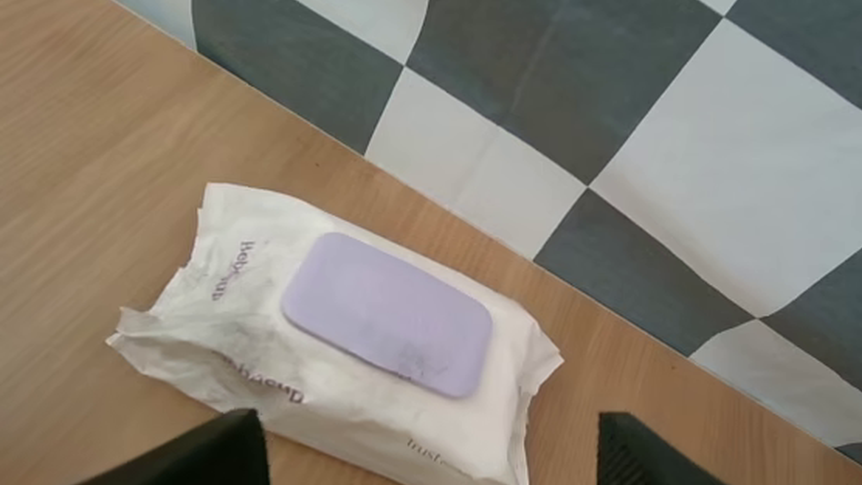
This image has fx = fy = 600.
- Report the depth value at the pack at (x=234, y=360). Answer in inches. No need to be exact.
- 11 in.
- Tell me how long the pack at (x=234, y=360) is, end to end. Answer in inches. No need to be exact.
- 9 in.
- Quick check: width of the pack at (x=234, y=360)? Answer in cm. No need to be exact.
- 12 cm.
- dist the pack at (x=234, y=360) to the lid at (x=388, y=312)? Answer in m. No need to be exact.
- 0.08 m.
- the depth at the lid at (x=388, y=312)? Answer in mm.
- 320 mm.
